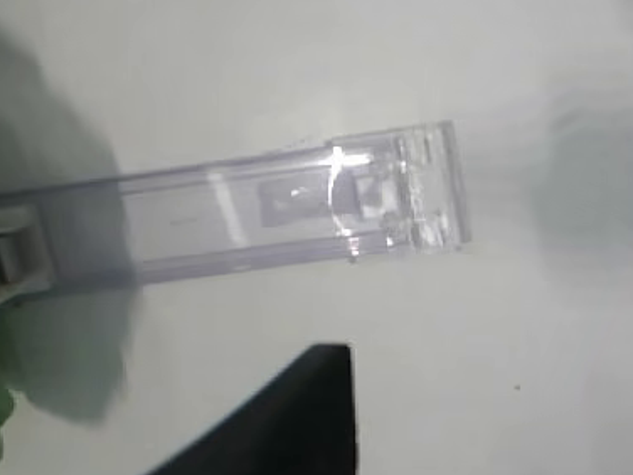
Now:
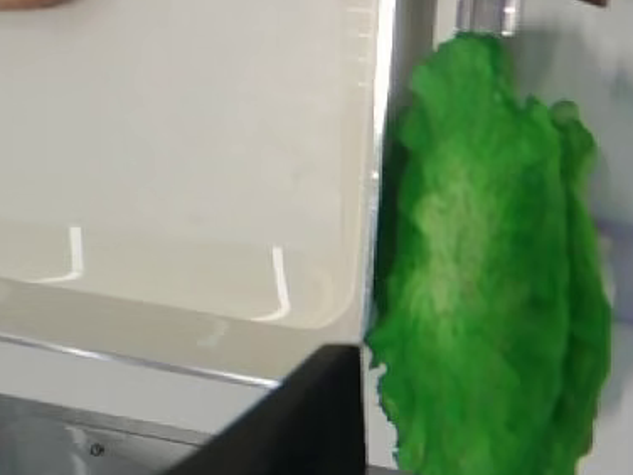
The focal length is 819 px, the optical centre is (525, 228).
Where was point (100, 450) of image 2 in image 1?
out of view
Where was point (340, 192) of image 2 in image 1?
out of view
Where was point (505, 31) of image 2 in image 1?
out of view
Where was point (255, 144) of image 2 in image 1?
out of view
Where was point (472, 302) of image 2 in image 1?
out of view
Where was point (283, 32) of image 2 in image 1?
out of view
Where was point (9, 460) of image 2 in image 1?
out of view
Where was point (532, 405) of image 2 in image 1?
out of view
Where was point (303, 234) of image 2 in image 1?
out of view
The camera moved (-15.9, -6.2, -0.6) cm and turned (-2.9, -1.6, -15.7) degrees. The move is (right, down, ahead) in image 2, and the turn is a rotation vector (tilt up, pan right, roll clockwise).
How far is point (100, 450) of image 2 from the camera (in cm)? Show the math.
Match in image 1: out of view, so can't triangulate
Depth by eye: about 57.4 cm
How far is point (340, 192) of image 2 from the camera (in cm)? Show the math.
Match in image 1: out of view, so can't triangulate
Depth by eye: about 26.9 cm
